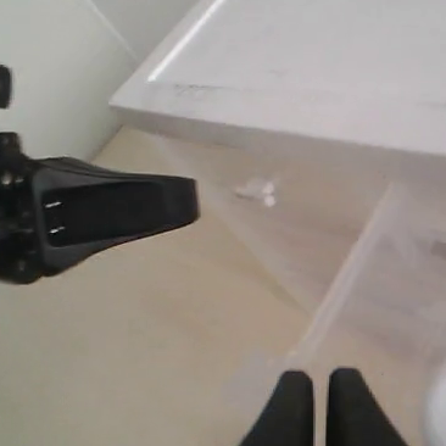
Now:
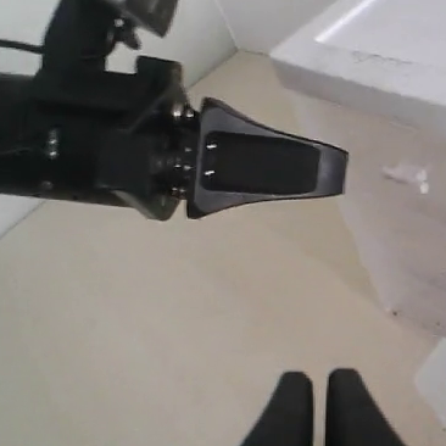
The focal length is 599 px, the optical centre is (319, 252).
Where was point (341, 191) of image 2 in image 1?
[197, 218]
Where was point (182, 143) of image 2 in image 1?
[19, 208]
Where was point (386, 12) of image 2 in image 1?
[207, 40]
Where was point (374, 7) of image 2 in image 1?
[198, 36]
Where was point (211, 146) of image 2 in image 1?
[52, 205]
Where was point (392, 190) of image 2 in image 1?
[257, 205]
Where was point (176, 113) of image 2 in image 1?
[5, 182]
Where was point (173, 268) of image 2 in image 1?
[119, 313]
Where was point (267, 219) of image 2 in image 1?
[200, 246]
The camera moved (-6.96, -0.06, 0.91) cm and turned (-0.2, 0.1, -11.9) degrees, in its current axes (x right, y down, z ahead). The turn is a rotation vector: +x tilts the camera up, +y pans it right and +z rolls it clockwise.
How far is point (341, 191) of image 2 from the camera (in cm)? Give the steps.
In image 1: (197, 218)
Lens distortion: small
With the camera's turn undone = (197, 218) rotated by (0.2, -0.1, 11.9) degrees = (206, 191)
Shift in x = 206 − 341 = -135 px
Pixels from centre = 206 − 319 = -113 px
Depth = (focal length × move right − pixels from centre × move ahead) ÷ shift = (599 × (-6.96) − (-113) × 0.91) ÷ (-135) = (-4169.04 − (-102.83)) ÷ (-135) = -4066.21 ÷ (-135) = 30.1 cm
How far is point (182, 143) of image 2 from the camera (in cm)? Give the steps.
In image 1: (19, 208)
Lens distortion: small
With the camera's turn undone = (19, 208) rotated by (0.2, -0.1, 11.9) degrees = (33, 145)
Shift in x = 33 − 182 = -149 px
Pixels from centre = 33 − 319 = -286 px
Depth = (focal length × move right − pixels from centre × move ahead) ÷ shift = (599 × (-6.96) − (-286) × 0.91) ÷ (-149) = (-4169.04 − (-260.26)) ÷ (-149) = -3908.78 ÷ (-149) = 26.2 cm
